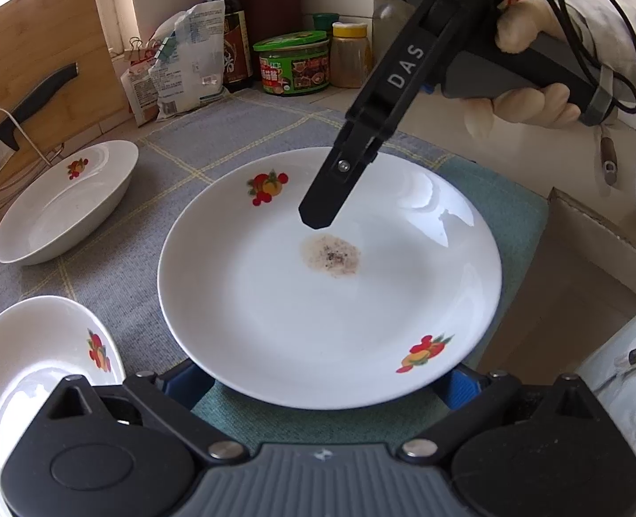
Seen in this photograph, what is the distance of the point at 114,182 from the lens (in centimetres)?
27.2

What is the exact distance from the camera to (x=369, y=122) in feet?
0.386

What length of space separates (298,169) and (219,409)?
6.26 inches

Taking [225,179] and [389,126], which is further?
[225,179]

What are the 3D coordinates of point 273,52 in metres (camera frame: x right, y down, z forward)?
(-0.058, -0.264, 0.360)

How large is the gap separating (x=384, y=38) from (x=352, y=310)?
38.4cm

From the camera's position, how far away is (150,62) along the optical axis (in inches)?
14.60

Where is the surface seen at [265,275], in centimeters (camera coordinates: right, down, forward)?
(-2.9, 0.9, 18.1)

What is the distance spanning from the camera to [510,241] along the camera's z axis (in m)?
0.200

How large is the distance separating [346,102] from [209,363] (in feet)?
1.177

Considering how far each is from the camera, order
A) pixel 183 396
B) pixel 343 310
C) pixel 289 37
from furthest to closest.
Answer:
pixel 289 37, pixel 343 310, pixel 183 396

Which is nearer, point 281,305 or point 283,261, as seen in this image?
point 281,305

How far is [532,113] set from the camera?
14.5 centimetres

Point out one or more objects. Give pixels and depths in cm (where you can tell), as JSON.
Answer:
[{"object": "sauce bottle", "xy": [234, 35], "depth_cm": 37.3}, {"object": "white plate", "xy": [327, 296], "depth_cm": 17.0}, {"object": "wire rack", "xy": [34, 147]}]

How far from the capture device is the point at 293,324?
0.514 feet

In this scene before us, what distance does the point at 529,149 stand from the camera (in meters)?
0.298

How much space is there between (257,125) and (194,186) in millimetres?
117

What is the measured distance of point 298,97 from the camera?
1.305 ft
